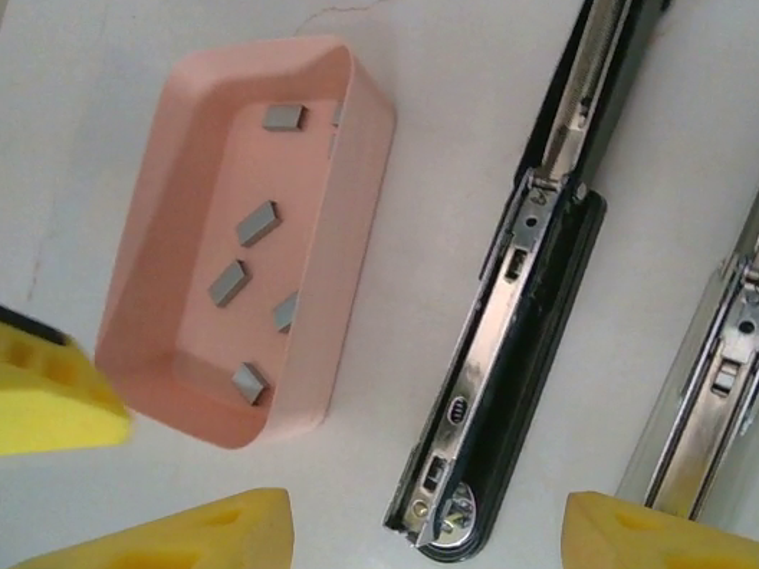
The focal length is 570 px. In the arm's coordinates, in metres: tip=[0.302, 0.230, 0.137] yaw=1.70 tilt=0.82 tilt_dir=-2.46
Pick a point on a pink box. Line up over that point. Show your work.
Pink box: pixel (171, 349)
Where the gripper would land: (594, 473)
Offset right in the image ≈ -0.230 m
Offset up in the image ≈ 0.058 m
Image right, in the arm's axes = (cos(yaw), sin(yaw)) = (cos(1.70), sin(1.70)) = (-0.129, 0.992)
Image up, in the arm's axes = (-sin(yaw), cos(yaw)) = (-0.992, -0.129)
Move = offset right × image right + offset up × image up = -0.230 × (-0.129, 0.992) + 0.058 × (-0.992, -0.129) = (-0.028, -0.236) m
Target = tip + move = (0.302, 0.230) + (-0.028, -0.236) = (0.274, -0.006) m
Length of the move = √((-0.028)² + (-0.236)²) = 0.238 m
Lined up before the move (within 0.02 m)? 0.238 ≥ 0.02, so no
